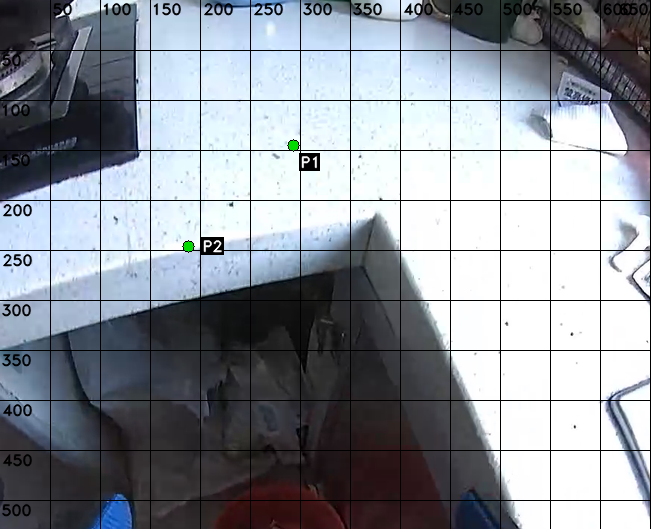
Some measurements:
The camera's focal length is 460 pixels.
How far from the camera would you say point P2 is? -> Somewhere near 24.5 centimeters.
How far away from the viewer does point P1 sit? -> The camera is 31.1 centimeters from point P1.
